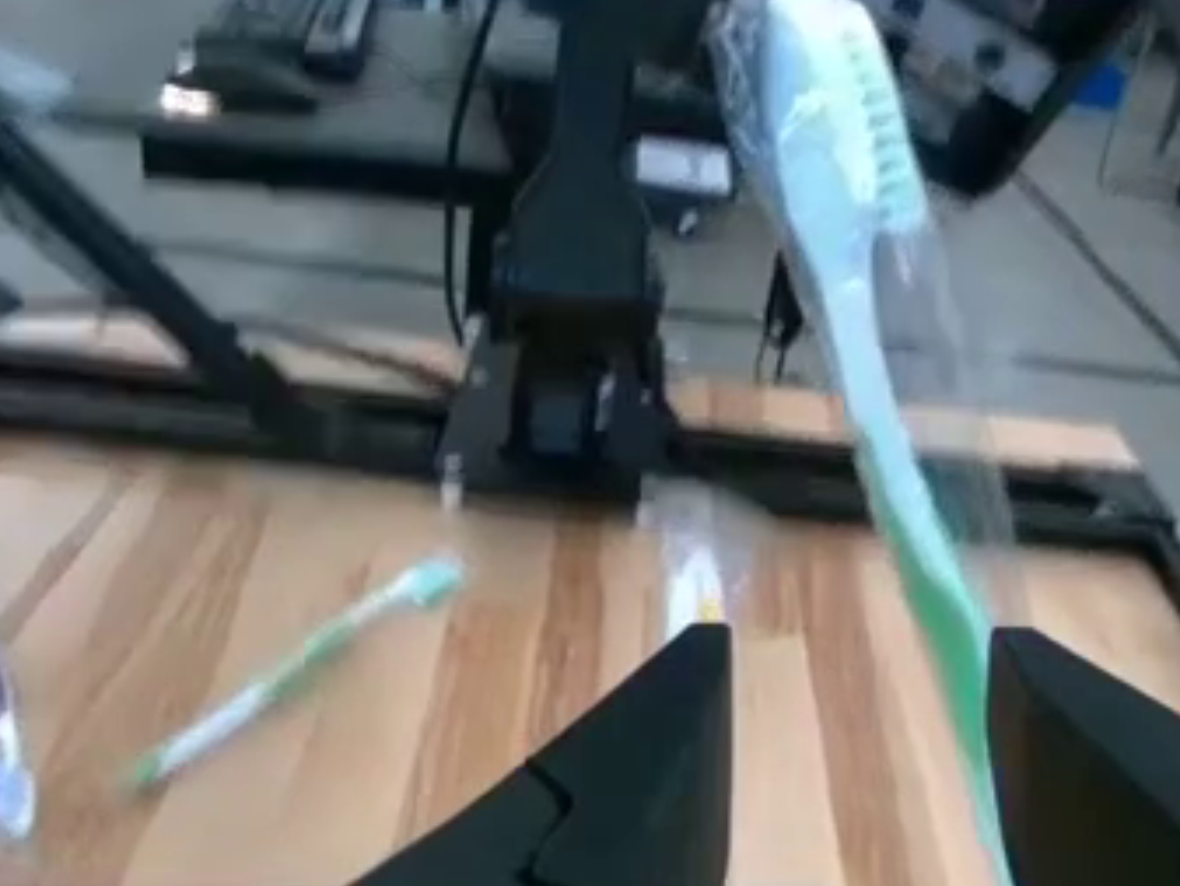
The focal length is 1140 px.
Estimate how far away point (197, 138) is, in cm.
89.7
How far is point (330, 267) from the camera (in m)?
2.98
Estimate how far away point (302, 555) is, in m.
0.56
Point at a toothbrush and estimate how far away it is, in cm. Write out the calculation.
Pixel: (428, 579)
Edges: (132, 774), (458, 563)
Size in pixels = sqrt((458 - 132)^2 + (774 - 563)^2) = 388 px
True size ≈ 17.8 cm
Depth = focal length * true size / size in pixels = 1140 * 17.8 / 388 = 52.3 cm
